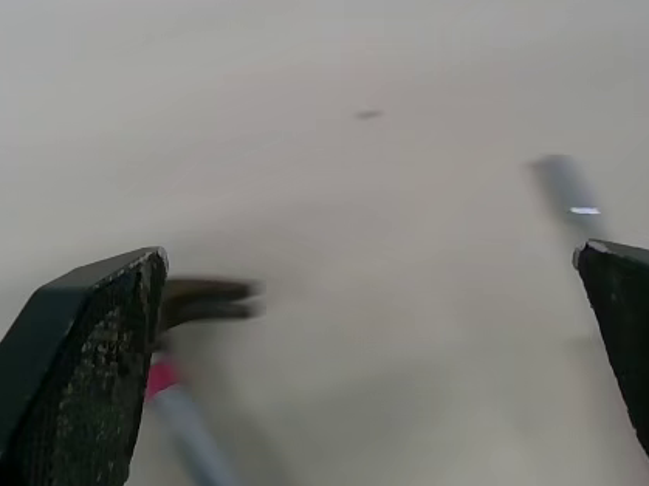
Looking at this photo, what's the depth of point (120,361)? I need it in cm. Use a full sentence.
The picture puts point (120,361) at a depth of 8.2 centimeters.
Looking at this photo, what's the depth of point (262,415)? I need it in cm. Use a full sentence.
The picture puts point (262,415) at a depth of 14.8 centimeters.
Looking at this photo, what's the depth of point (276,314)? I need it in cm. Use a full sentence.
The picture puts point (276,314) at a depth of 16.8 centimeters.
